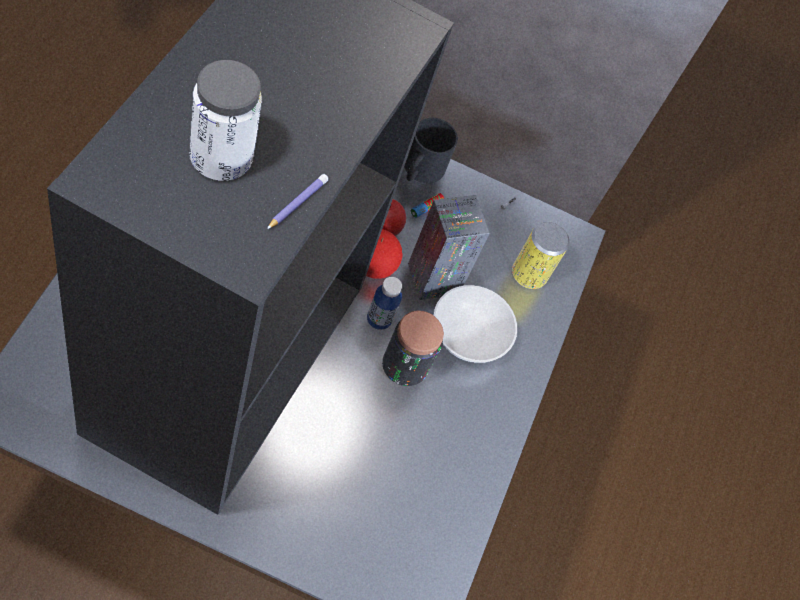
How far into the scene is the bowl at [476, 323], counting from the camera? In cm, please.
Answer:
It's 189 cm away.
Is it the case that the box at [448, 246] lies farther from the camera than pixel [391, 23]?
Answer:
yes
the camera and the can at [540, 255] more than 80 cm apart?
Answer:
yes
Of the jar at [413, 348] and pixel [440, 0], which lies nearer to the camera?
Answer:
I'd say the jar at [413, 348].
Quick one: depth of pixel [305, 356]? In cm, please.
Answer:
Roughly 179 cm.
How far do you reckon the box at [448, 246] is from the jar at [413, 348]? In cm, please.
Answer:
It comes to 17 cm.
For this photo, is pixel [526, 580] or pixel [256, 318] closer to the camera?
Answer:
Pixel [256, 318] is in front.
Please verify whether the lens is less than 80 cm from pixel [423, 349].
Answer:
no
